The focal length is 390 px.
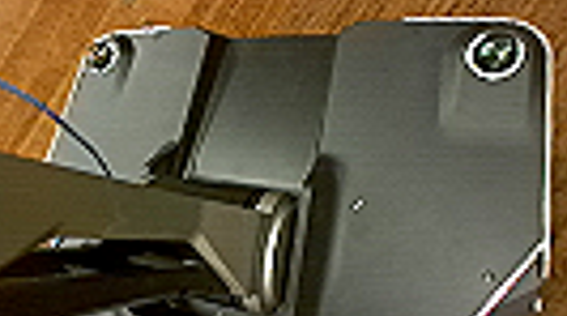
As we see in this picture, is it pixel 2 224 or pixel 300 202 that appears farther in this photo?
pixel 300 202

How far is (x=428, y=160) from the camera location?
1.355ft

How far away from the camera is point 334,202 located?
42.0 centimetres

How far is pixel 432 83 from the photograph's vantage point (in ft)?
1.428

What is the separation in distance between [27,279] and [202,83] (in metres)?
0.397

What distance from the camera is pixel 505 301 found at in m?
0.362

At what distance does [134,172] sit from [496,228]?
1.448 ft

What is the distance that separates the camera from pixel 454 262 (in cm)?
37.7

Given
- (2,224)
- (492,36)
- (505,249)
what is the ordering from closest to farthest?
(2,224), (505,249), (492,36)

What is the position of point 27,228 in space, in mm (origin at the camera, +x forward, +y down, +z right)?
(171, 32, -115)

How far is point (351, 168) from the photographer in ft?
1.408

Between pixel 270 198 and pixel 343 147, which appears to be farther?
pixel 343 147

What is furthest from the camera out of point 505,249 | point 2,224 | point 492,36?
point 492,36

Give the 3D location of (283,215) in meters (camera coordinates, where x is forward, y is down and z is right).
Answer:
(0.369, 0.056, 0.000)

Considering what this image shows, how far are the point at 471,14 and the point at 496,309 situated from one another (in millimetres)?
543

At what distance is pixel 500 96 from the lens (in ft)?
1.349

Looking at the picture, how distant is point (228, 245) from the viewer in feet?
1.054

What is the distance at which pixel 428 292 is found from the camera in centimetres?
37.4

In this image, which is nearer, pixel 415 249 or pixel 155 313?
pixel 415 249

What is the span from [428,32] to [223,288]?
36.1 centimetres

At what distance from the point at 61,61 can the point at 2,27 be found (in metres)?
0.272

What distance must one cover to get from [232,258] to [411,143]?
0.759 feet

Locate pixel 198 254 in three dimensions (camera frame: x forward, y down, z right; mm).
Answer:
(303, 77, -68)
